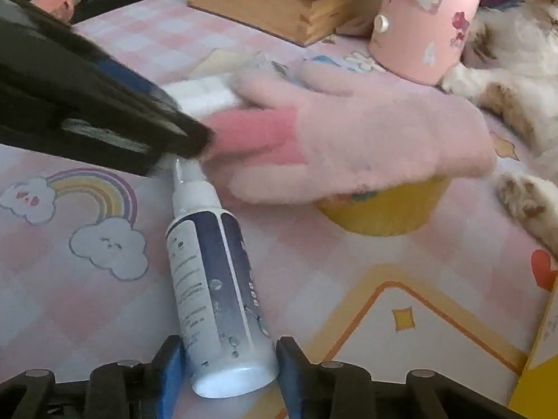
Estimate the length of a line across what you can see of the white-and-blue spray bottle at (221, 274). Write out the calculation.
Physical span ≈ 2.7 cm
Endpoints: (172, 284), (250, 269)
Span in the image = √((250 − 172)² + (284 − 269)²) = 79 px
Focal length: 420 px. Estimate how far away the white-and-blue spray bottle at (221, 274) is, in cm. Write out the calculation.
Distance from the camera = focal length × physical span ÷ span in the image = 420 × 2.7 ÷ 79 = 14.4 cm
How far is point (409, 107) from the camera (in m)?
0.187
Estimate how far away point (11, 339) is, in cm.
16.6
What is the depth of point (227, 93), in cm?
20.1
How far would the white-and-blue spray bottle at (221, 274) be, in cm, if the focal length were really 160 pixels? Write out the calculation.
Distance from the camera = focal length × physical span ÷ span in the image = 160 × 2.7 ÷ 79 = 5.5 cm
